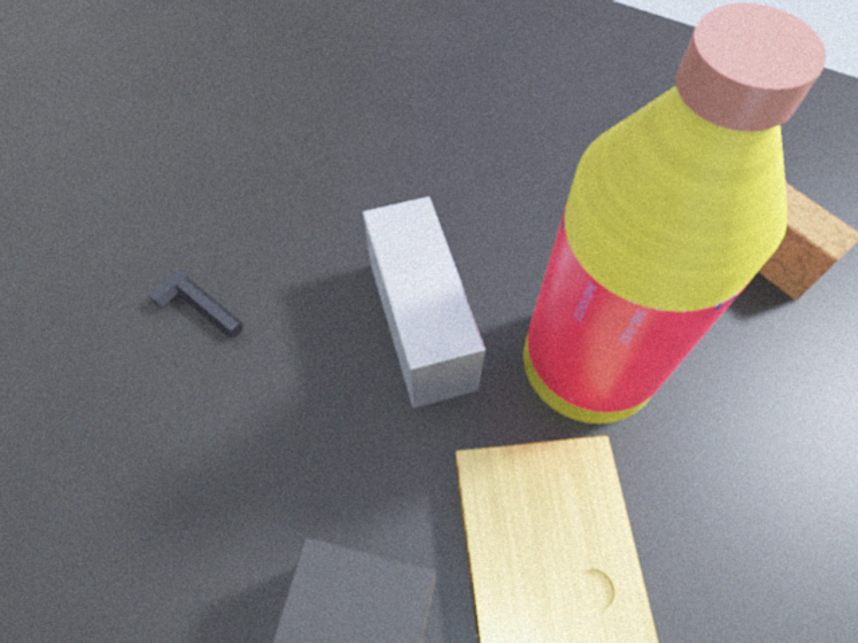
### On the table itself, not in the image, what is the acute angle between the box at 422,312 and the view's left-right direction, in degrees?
~74 degrees.

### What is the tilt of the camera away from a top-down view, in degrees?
~28 degrees.

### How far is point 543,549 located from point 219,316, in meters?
~0.18 m.

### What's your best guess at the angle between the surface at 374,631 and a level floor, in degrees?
~0 degrees.

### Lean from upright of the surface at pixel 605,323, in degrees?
~0 degrees.

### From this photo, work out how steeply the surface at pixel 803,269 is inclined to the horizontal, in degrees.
~90 degrees.

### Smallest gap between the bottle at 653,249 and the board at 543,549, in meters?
~0.01 m.

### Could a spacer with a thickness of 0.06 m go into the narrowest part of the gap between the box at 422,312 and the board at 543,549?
No.

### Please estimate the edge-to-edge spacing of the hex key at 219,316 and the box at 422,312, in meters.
~0.07 m.

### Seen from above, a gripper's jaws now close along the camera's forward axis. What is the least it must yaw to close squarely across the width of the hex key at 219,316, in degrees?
~40 degrees.

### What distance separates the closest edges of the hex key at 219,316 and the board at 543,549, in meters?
~0.12 m.

